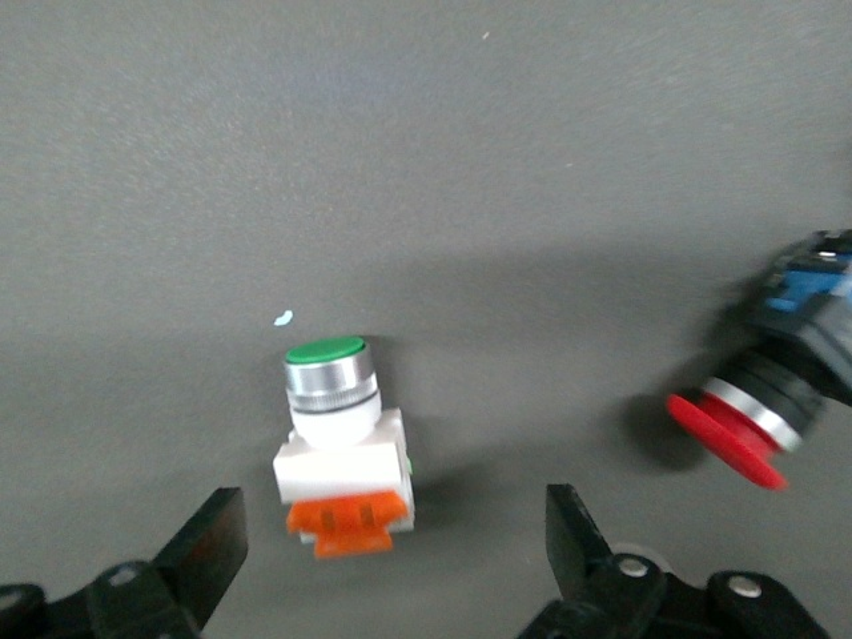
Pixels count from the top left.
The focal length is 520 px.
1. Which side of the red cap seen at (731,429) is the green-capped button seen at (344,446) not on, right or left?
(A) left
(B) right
B
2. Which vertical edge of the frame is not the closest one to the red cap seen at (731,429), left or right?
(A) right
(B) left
B
